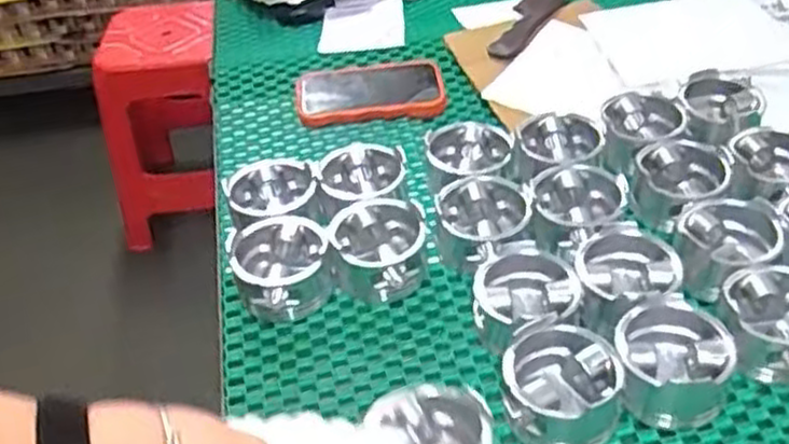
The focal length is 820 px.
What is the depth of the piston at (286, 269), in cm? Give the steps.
Edges: (229, 263), (331, 263)
Real size ≈ 8.4 cm
Size in the image = 331 − 229 = 102 px
Distance from the camera = focal length × real size / size in the image = 820 × 8.4 / 102 = 67.5 cm
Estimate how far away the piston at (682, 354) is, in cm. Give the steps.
Edges: (670, 296), (670, 430)
Real size ≈ 9.4 cm
Size in the image = 430 − 296 = 134 px
Distance from the camera = focal length × real size / size in the image = 820 × 9.4 / 134 = 57.5 cm
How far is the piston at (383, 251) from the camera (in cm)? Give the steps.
Edges: (376, 198), (376, 305)
Real size ≈ 8.8 cm
Size in the image = 305 − 198 = 107 px
Distance from the camera = focal length × real size / size in the image = 820 × 8.8 / 107 = 67.4 cm
